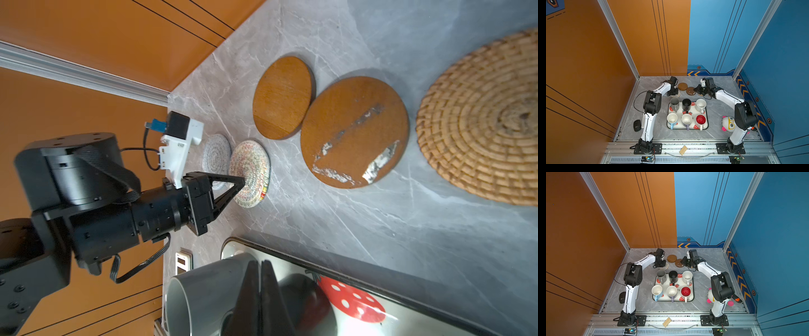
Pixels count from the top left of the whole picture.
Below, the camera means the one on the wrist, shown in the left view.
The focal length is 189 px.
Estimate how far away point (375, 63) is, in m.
0.19
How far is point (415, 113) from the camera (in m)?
0.17
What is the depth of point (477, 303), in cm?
13.5
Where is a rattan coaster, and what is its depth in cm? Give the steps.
Position in the image: (480, 116)
Edge pixels: (477, 49), (477, 194)
Apparent size = 194 − 49 = 145 px
Physical size ≈ 9.9 cm
Depth = focal length × physical size ÷ apparent size = 189 × 9.9 ÷ 145 = 12.9 cm
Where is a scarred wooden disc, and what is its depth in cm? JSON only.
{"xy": [355, 130], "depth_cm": 19.1}
